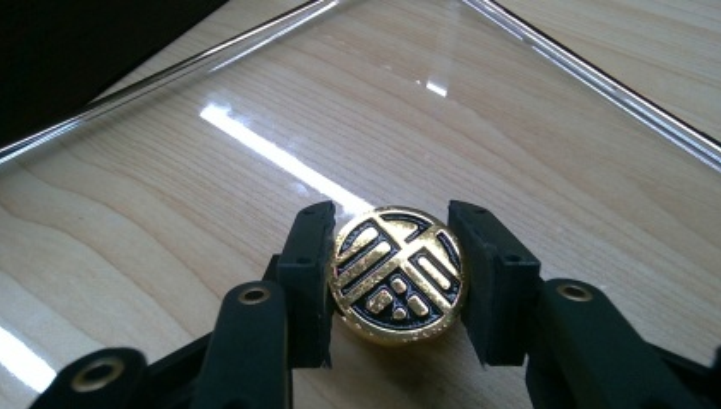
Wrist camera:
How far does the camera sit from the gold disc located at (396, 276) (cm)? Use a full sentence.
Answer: The estimated depth of the gold disc located at (396, 276) from the camera is 7.8cm.
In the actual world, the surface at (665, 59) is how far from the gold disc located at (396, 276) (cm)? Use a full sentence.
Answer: The distance from the surface at (665, 59) to the gold disc located at (396, 276) is 16.8cm.
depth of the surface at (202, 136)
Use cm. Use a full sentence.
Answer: Seen from the camera, the surface at (202, 136) lies at a depth of 14.3cm.
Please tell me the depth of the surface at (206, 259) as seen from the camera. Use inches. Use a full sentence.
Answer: Relative to the camera, the surface at (206, 259) sits at a depth of 4.7in.
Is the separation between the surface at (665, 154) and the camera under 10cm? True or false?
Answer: False.
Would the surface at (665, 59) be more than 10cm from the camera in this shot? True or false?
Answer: True.
